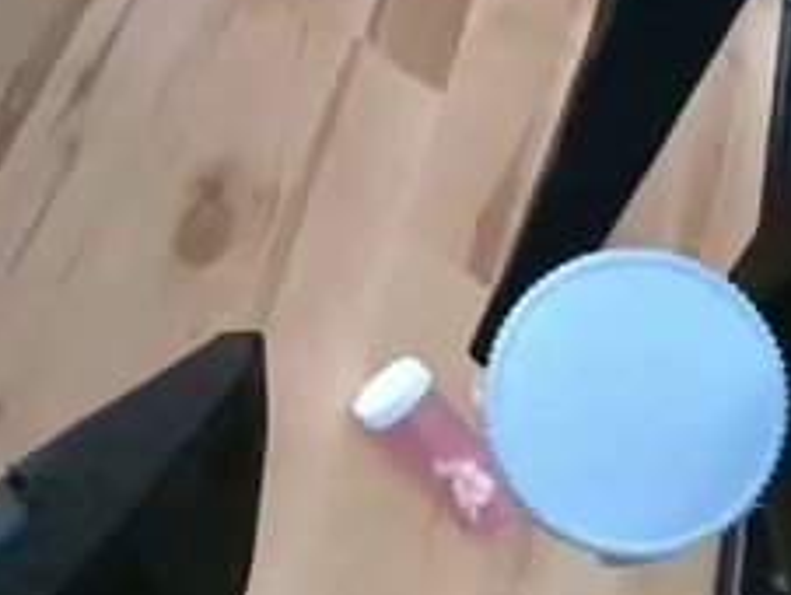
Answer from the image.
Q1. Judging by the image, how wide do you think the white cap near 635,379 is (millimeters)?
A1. 26 mm.

